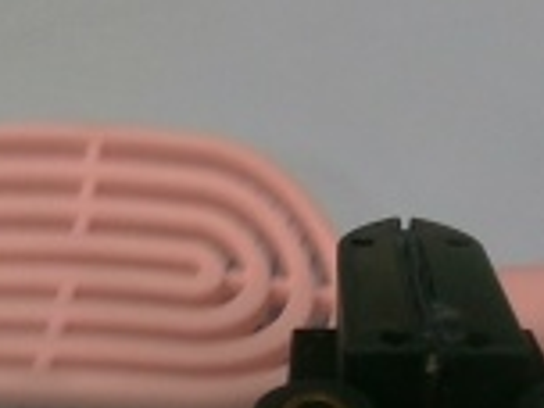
**Range to pixel 187,16?**
10.9 in

**What's the range from the camera to pixel 363,5?**
11.4 in

**how far the brush at pixel 87,277 from pixel 187,16**
5.6 in

**If I'm looking through this camera, how far away is the brush at pixel 87,277?**
6.4 in

**Range to pixel 141,19?**
10.8 in

**How much extra distance from the camera does pixel 452,66 have compared with pixel 273,259?**
3.5 in

